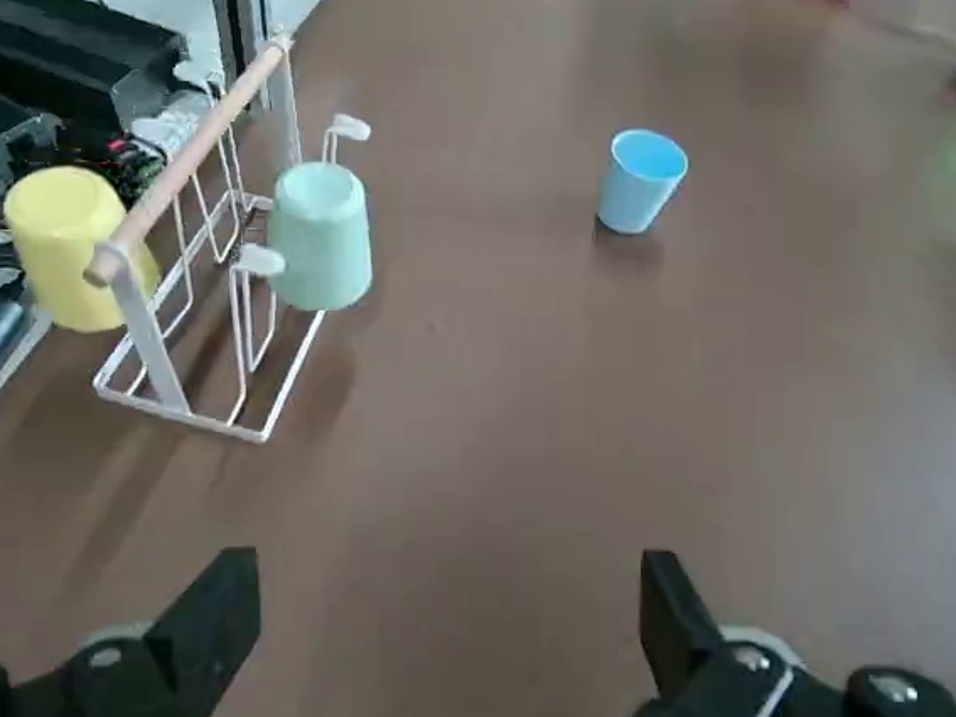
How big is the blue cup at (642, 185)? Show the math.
Physical size ≈ 10.4 cm
Opposite edges: (632, 234), (655, 132)
Apparent size = sqrt((655 - 632)^2 + (234 - 132)^2) = 105 px
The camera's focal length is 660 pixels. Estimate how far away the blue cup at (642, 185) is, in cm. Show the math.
Depth = focal length * physical size / apparent size = 660 * 10.4 / 105 = 65.4 cm
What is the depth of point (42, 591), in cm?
40.3
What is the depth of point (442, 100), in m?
0.758
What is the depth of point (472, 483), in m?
0.495
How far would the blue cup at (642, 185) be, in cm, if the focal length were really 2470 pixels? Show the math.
Depth = focal length * physical size / apparent size = 2470 * 10.4 / 105 = 244.6 cm
